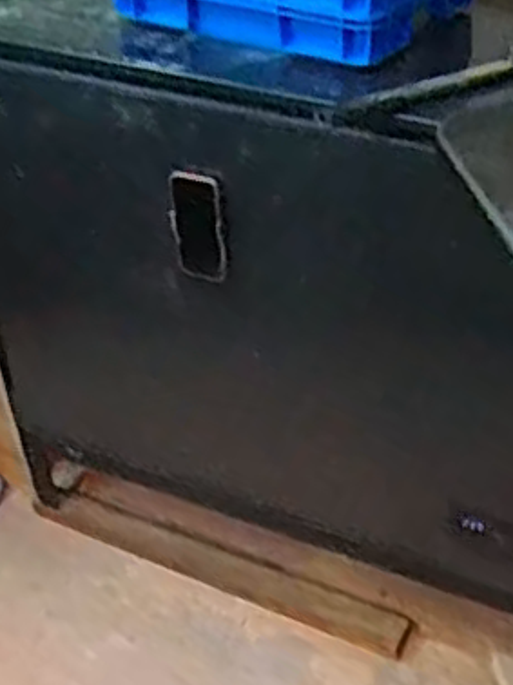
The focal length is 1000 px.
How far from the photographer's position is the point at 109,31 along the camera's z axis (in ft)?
5.299

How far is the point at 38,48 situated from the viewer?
1.429 m

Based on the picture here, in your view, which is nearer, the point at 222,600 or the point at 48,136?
the point at 48,136

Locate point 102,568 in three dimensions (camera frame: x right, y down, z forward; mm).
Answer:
(-306, 452, 2023)

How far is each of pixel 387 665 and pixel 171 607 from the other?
0.428 meters

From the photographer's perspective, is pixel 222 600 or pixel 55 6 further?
pixel 222 600

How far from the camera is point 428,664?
5.812 feet

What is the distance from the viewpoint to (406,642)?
1.817 meters

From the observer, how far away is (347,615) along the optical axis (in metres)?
1.889

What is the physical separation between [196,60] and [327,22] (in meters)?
0.240

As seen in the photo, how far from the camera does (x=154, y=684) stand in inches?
71.31

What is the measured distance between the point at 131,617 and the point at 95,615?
7.1cm

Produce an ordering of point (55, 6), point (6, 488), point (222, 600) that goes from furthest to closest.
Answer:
point (6, 488), point (222, 600), point (55, 6)

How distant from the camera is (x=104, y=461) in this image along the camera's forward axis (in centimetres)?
222.6

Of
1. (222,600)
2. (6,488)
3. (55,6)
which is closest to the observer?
(55,6)

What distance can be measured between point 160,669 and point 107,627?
143 mm

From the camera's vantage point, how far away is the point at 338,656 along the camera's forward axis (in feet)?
5.982

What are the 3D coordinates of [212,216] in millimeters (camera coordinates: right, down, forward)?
(-63, -186, 1514)

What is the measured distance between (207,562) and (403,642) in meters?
0.435

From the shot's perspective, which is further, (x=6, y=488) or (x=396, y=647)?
(x=6, y=488)

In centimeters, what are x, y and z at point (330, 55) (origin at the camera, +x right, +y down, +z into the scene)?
(10.1, -38.4, 135.9)

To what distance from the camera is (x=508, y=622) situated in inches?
69.60

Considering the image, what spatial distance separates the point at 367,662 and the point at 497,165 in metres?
1.204
